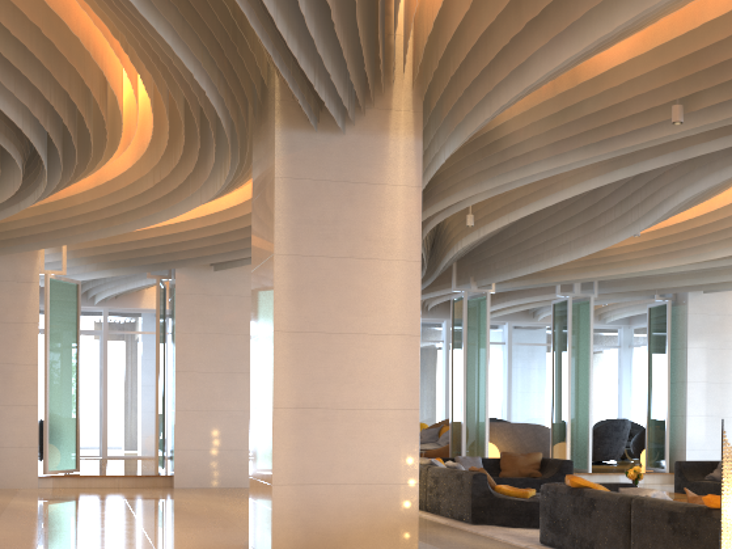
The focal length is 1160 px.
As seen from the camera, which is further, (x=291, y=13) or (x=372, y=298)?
(x=372, y=298)

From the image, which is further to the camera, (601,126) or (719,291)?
(719,291)

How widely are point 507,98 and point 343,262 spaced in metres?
1.98

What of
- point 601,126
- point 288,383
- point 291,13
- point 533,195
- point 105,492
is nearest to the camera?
point 291,13

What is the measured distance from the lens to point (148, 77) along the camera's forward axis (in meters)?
10.4

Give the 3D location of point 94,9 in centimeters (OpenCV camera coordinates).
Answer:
(-184, -177, 830)

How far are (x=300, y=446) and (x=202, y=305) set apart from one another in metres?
9.79

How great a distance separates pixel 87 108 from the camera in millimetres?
10703

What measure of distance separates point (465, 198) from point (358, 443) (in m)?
3.79

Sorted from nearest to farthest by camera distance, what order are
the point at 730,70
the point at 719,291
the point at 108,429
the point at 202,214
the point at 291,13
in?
the point at 291,13 < the point at 730,70 < the point at 202,214 < the point at 719,291 < the point at 108,429

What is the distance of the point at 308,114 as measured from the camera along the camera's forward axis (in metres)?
9.26

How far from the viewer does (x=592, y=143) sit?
1041 centimetres

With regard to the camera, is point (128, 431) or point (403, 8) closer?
point (403, 8)

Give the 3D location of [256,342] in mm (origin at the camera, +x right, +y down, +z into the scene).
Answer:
(-977, 609, 10389)

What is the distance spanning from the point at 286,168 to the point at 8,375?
10316 millimetres

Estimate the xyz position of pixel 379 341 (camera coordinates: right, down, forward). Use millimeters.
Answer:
(109, 558, 9710)

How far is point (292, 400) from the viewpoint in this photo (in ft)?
31.1

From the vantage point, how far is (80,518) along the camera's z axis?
1311 centimetres

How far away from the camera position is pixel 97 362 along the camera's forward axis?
2595cm

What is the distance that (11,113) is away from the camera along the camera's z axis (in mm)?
9524

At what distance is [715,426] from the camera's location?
20984mm

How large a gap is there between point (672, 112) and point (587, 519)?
3.35 m

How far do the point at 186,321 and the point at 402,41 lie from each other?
9.78 m
